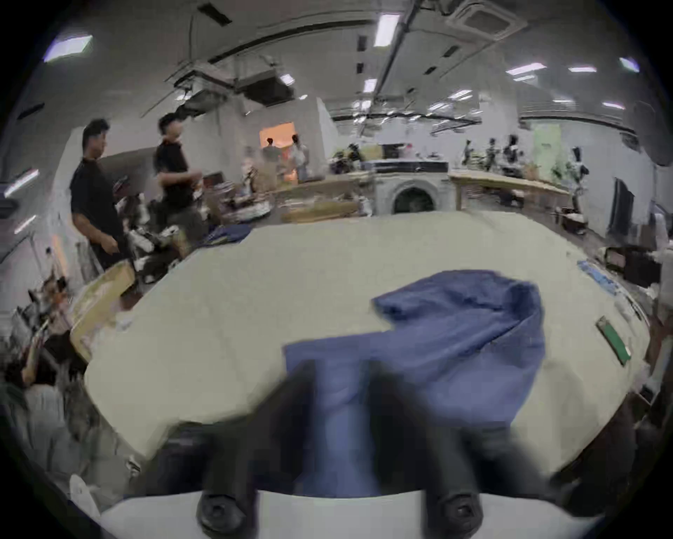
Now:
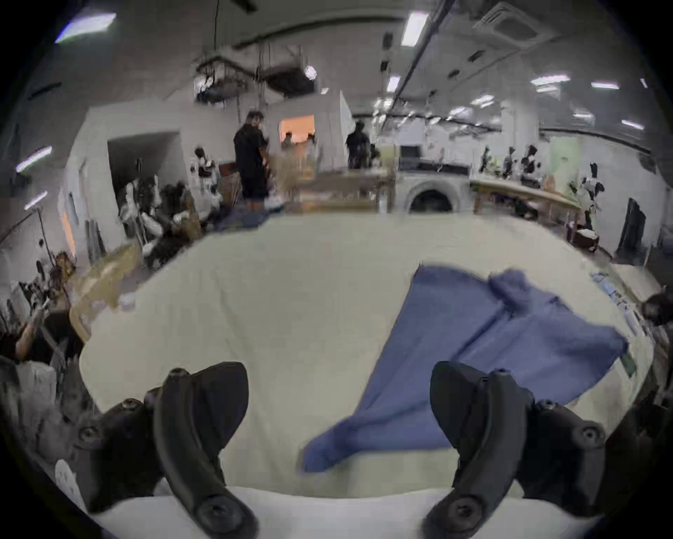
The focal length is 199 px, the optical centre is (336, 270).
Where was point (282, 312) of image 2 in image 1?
[269, 320]
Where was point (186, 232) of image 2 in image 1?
[175, 246]
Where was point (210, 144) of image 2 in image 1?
[192, 157]
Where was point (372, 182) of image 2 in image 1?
[352, 185]
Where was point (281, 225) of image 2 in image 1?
[266, 235]
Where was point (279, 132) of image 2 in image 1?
[260, 141]
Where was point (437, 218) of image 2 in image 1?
[417, 217]
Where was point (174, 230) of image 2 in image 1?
[163, 245]
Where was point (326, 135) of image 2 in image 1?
[308, 140]
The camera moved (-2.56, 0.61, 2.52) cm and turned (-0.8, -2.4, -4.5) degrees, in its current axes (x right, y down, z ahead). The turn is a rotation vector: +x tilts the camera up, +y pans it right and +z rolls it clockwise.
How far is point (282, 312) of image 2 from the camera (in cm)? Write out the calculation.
Match in image 1: (269, 320)
Lens distortion: small
Without the rotation = (269, 320) rotated by (0.8, 2.4, 4.5) degrees = (275, 311)
Disparity in x = 275 - 282 = -7 px, too small to triangulate
Depth by eye ≈ 41.2 cm
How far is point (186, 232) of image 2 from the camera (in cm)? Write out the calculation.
Match in image 1: (175, 246)
Lens distortion: too large to triangulate
Depth by eye ≈ 231.4 cm
